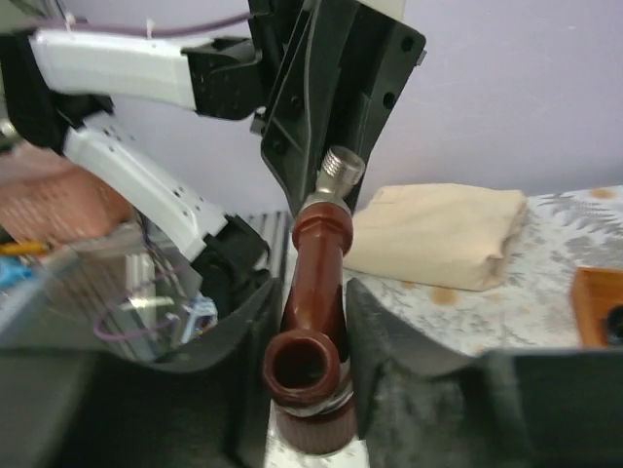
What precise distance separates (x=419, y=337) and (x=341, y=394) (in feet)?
0.116

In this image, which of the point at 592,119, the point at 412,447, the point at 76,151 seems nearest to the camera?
the point at 412,447

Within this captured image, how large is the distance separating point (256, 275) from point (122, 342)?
0.238 m

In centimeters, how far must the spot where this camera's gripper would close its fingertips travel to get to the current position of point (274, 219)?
64.5

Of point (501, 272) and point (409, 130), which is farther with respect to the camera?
point (409, 130)

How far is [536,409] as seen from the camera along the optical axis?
3.1 cm

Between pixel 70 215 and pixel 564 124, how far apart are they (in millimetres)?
994

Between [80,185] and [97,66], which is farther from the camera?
[80,185]

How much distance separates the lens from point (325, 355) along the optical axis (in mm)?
102

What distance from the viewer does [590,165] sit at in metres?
0.744

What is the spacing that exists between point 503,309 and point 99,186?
31.48 inches

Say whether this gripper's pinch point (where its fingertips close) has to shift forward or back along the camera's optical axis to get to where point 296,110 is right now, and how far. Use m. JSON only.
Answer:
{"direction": "forward", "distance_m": 0.073}

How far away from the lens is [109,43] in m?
0.347

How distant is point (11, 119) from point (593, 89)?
87.6 cm

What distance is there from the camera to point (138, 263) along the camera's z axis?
76.6 centimetres

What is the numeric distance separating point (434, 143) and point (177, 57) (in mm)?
532

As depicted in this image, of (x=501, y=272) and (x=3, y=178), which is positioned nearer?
(x=501, y=272)

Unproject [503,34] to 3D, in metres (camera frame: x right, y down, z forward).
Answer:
(0.311, -0.336, 0.621)

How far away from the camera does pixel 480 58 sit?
25.26 inches

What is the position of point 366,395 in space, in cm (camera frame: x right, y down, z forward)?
(1.1, 3.4, 8.2)

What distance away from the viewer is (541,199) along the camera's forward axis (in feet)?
2.304

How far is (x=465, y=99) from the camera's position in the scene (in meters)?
0.680

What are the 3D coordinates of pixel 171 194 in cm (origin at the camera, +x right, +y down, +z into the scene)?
(-17.0, -5.2, 45.2)

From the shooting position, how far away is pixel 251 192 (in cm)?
79.2

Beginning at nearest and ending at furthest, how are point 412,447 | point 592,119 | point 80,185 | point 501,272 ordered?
point 412,447 → point 501,272 → point 592,119 → point 80,185

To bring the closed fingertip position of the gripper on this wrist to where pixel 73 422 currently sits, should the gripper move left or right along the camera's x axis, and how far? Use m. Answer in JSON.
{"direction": "left", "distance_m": 0.019}

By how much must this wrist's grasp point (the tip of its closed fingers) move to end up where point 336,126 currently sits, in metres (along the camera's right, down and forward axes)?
(0.012, -0.079, 0.057)
